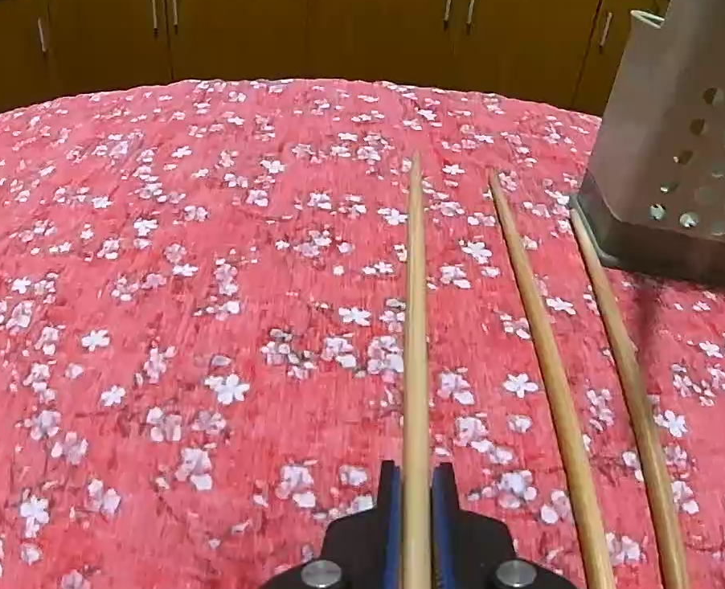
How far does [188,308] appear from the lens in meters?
0.166

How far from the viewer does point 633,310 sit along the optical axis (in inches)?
6.94

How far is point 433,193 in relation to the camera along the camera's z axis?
226 mm

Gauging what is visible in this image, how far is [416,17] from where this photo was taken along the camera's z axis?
1.128 metres

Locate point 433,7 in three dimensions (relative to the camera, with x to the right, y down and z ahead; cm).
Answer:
(15.9, -74.4, 110.8)

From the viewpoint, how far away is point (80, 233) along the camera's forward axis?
19.8 cm

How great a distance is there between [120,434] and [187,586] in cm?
5.1

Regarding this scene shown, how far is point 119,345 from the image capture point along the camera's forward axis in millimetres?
154

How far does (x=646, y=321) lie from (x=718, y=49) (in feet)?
0.365

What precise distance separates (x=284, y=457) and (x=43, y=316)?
0.376 ft

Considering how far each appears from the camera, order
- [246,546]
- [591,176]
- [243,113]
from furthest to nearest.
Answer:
[243,113], [591,176], [246,546]

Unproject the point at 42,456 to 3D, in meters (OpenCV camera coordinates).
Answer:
(-0.099, 0.045, 0.122)

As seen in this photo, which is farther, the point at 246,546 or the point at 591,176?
the point at 591,176

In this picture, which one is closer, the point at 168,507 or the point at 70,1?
the point at 168,507

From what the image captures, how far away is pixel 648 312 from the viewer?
0.176 meters

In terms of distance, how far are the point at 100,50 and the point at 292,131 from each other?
127.6cm

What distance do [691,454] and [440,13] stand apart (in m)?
1.261

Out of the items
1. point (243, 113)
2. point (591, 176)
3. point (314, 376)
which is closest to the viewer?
point (314, 376)

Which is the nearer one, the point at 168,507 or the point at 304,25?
the point at 168,507

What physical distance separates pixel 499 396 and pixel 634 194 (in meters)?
0.103

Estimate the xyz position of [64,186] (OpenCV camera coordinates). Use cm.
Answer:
(-16.1, -6.3, 22.8)

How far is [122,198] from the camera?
218 mm

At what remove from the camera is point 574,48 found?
1153mm
